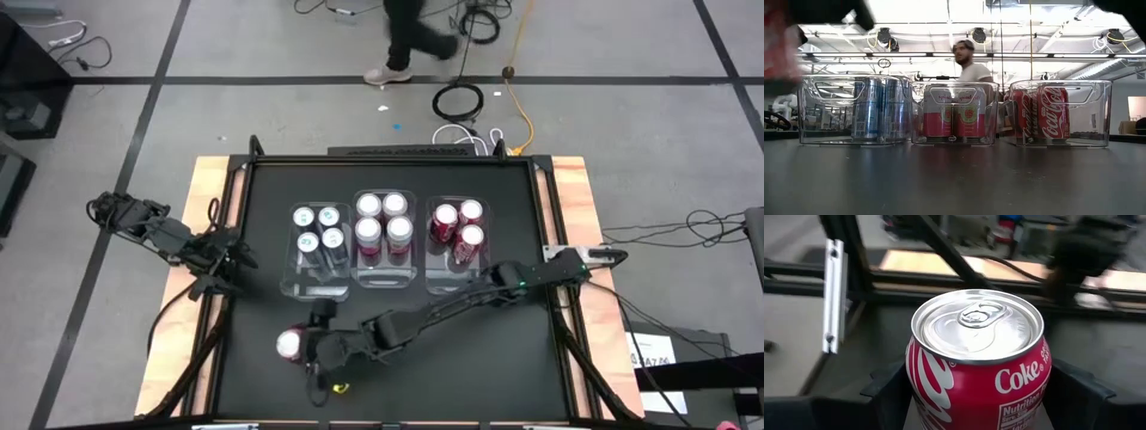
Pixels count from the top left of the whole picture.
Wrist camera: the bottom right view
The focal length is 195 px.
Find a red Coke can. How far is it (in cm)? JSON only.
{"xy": [977, 363], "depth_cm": 7.1}
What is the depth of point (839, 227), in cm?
25.5
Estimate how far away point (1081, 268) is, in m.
0.293
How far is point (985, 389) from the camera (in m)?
0.071
